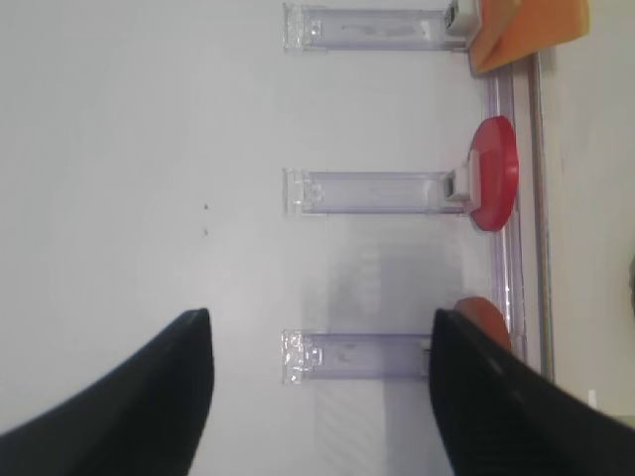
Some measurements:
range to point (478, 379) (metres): 0.089
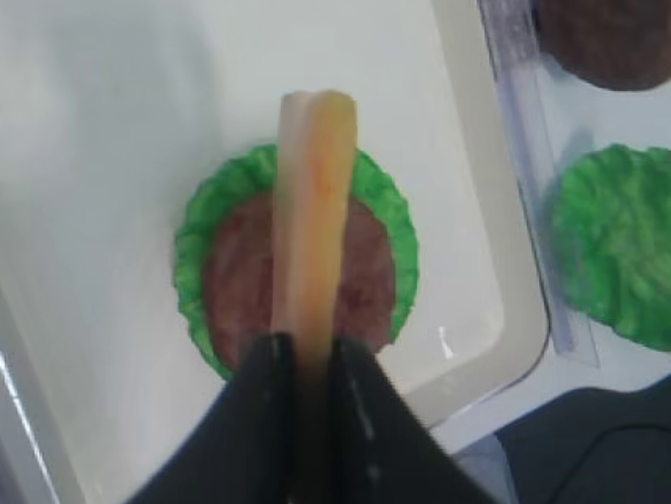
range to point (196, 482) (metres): 0.079
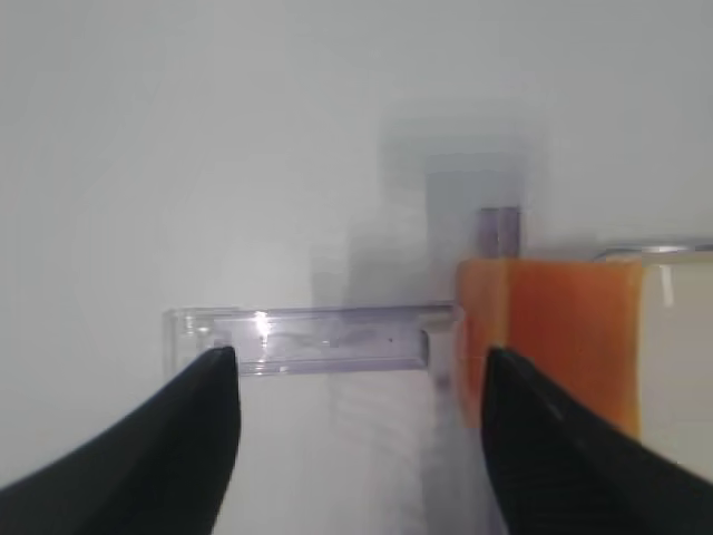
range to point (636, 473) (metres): 0.071
